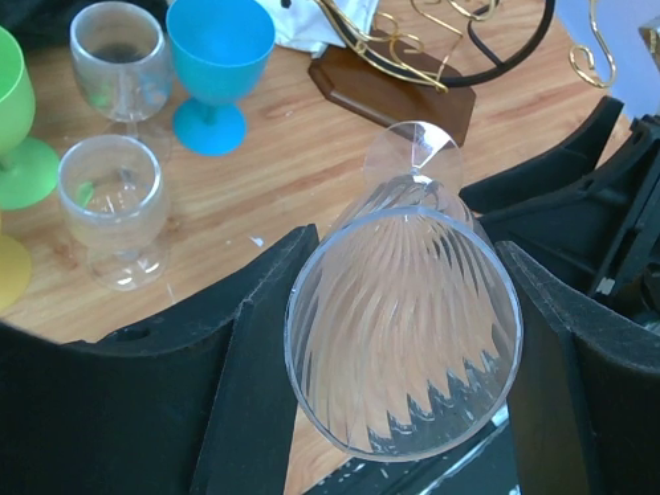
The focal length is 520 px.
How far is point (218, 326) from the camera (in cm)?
7.9
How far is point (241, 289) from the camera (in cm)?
9.8
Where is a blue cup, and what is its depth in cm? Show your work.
Location: (221, 32)
Edge pixels: (176, 73), (264, 67)
Apparent size = sqrt((264 - 176)**2 + (73 - 67)**2) = 88 px
Physical size ~ 7.2 cm
Distance = focal length * physical size / apparent size = 520 * 7.2 / 88 = 42.5 cm
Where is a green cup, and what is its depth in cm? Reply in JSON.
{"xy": [19, 164], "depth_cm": 46.6}
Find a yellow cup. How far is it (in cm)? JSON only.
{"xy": [4, 262], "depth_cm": 43.3}
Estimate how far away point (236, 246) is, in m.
0.516
